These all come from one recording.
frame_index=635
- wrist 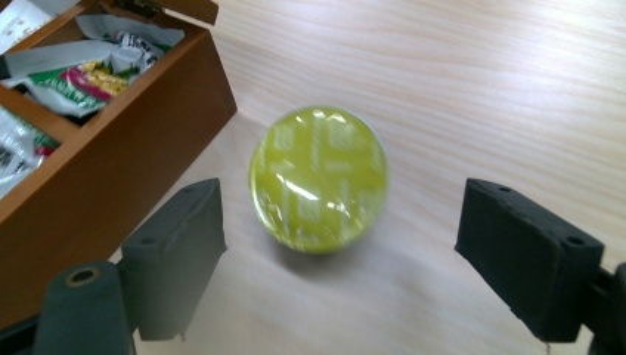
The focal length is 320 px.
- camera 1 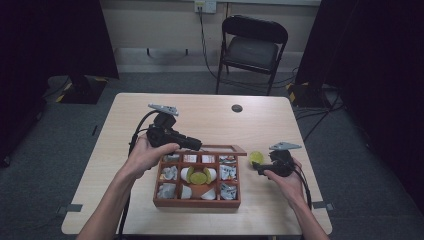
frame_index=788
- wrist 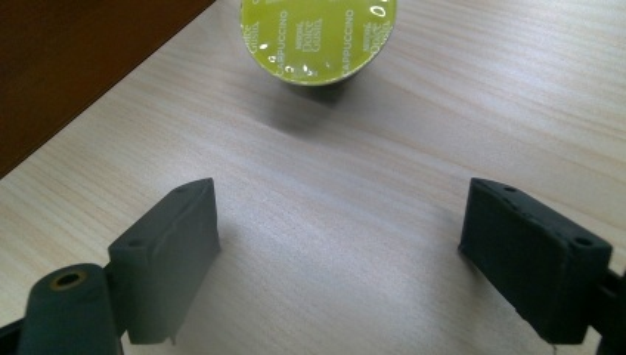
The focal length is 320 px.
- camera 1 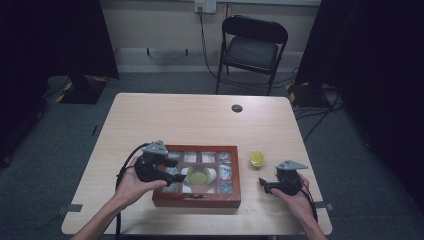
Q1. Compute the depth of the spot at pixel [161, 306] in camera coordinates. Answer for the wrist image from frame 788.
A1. Roughly 6.1 centimetres from the viewpoint.

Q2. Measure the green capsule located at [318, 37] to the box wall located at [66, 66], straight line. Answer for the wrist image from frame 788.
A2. That's roughly 9.3 centimetres.

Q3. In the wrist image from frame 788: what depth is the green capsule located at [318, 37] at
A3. Around 10.3 centimetres.

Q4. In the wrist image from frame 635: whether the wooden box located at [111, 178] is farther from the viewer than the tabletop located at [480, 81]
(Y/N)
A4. N

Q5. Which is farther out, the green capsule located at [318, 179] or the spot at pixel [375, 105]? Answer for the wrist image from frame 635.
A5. The more distant is the spot at pixel [375, 105].

